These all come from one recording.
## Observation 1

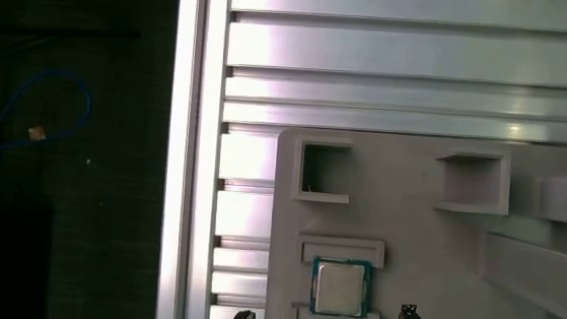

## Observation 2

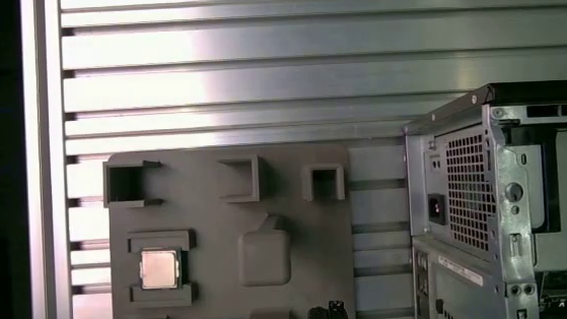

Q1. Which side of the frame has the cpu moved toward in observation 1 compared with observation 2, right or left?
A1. right

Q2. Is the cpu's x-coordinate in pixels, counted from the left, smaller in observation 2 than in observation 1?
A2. yes

